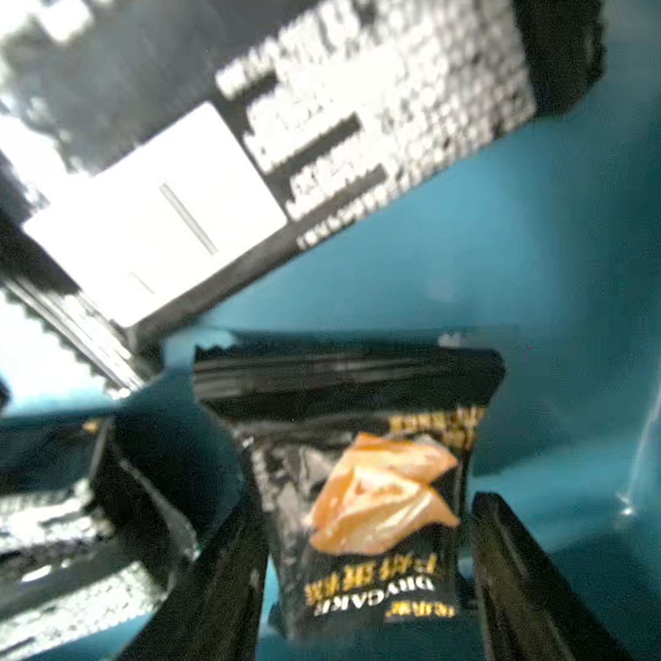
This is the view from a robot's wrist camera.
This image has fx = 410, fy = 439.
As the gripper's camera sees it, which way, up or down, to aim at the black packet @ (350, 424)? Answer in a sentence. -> Shift up.
